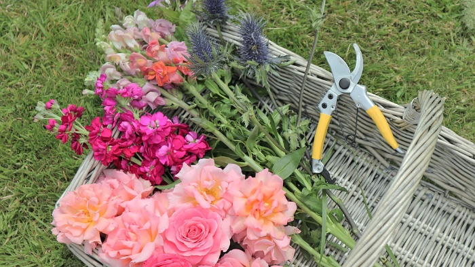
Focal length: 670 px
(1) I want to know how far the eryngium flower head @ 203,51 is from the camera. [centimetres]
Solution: 88.6
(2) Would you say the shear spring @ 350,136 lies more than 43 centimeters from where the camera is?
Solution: Yep.
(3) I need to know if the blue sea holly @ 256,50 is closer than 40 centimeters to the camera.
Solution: Nope.
